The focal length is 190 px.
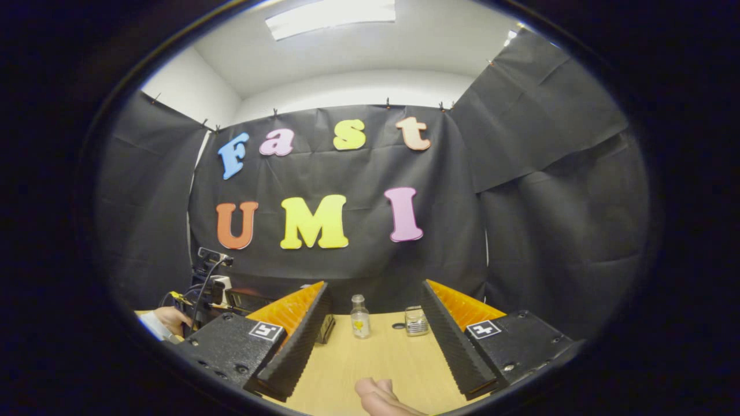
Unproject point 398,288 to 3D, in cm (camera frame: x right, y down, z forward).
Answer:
(13.0, 42.2, 83.3)

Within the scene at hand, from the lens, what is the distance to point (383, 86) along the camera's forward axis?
1401 mm

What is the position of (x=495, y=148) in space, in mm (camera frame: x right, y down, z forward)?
(627, -363, 736)

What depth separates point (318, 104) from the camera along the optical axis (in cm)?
120.8

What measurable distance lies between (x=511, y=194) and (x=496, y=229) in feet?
0.705

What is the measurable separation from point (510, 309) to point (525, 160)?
773 mm

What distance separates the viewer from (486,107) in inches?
28.27

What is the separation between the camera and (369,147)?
1004 mm

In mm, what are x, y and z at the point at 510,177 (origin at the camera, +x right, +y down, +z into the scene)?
(638, -182, 664)

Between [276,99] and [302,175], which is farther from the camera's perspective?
[276,99]

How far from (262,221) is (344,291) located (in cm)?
59.2

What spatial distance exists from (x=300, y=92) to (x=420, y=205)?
1699 millimetres

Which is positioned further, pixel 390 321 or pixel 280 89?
pixel 280 89

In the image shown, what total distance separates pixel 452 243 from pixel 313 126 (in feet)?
3.731

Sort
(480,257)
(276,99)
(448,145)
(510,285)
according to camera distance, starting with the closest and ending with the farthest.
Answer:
(510,285) < (480,257) < (448,145) < (276,99)

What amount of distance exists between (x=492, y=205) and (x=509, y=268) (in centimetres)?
36.9

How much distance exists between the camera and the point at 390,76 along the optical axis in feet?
4.861

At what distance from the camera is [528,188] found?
21.95 inches

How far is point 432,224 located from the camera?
912 mm

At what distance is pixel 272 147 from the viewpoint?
38.29 inches

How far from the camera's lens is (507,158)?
66.5cm

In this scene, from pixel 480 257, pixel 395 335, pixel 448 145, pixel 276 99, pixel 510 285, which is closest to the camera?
pixel 395 335

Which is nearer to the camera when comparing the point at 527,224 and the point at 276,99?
the point at 527,224
